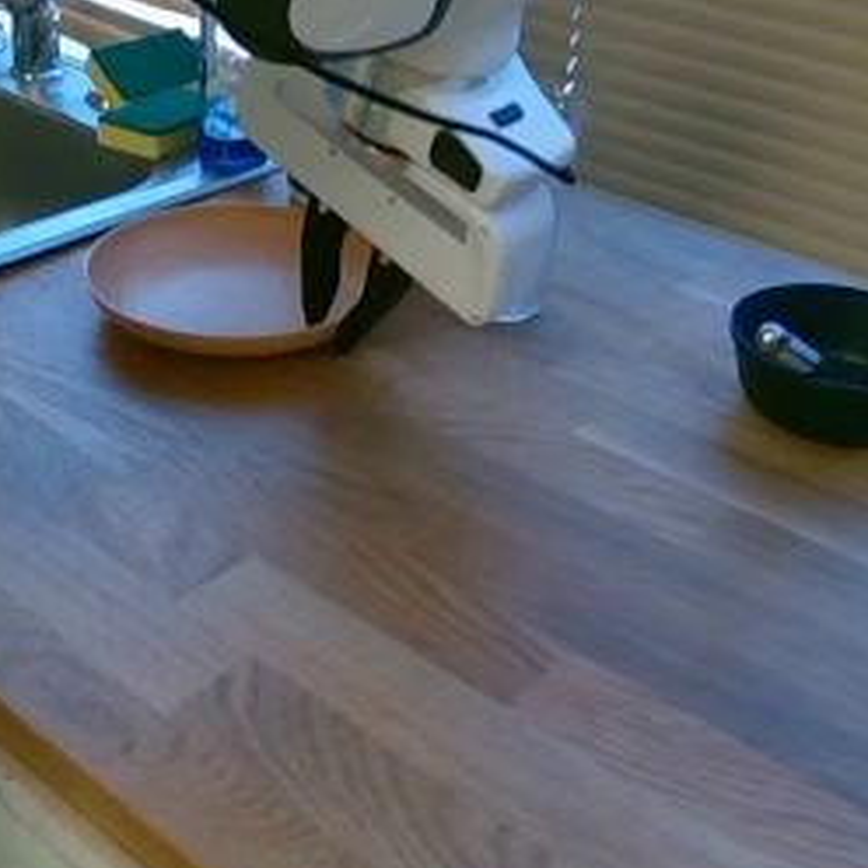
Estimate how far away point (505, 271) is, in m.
0.671
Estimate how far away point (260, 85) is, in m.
0.752
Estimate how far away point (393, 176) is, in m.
0.708
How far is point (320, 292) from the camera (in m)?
0.806
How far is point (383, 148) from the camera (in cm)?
68.6
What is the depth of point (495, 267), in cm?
67.1
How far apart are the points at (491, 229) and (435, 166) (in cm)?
4.0
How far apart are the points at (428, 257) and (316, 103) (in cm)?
10.3
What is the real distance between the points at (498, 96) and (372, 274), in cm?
13.7
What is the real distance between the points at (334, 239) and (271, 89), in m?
0.090
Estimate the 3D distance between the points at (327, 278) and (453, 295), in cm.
11.2
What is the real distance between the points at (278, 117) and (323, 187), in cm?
4.6
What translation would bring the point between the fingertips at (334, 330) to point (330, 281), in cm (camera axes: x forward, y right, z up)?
-1.8, -0.3, 2.8
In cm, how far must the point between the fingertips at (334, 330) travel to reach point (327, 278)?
3.8
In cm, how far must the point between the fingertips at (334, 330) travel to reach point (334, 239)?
7.0
